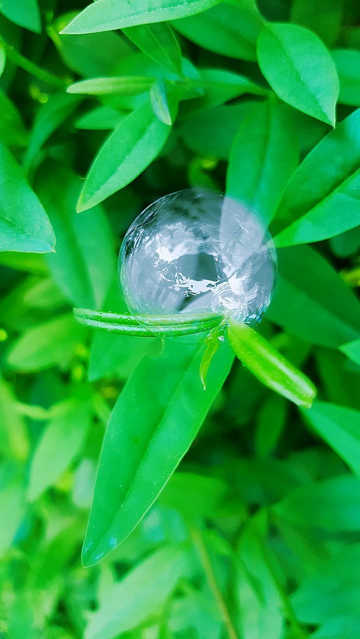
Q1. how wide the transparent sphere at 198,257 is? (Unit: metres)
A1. About 0.027 metres

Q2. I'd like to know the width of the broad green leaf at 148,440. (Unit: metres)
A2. About 0.015 metres

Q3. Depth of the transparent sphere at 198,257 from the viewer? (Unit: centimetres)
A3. About 12.0 centimetres

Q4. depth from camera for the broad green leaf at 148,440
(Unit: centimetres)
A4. About 13.1 centimetres

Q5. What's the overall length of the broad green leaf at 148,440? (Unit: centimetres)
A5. About 4.5 centimetres

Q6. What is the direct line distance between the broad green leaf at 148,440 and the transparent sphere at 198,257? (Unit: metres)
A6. About 0.036 metres

